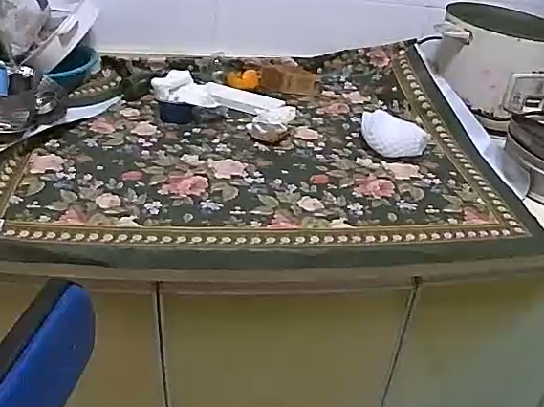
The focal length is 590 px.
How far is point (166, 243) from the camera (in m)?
0.604
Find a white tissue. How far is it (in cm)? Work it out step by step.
Location: (395, 139)
Opposite edges: (362, 122), (422, 151)
Size in the image = √((422 - 362)² + (151 - 122)²) = 67 px
Real size ≈ 9.8 cm
Depth = focal length · real size / size in the image = 590 · 9.8 / 67 = 86.3 cm
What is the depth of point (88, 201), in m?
0.643
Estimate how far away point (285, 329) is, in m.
0.685
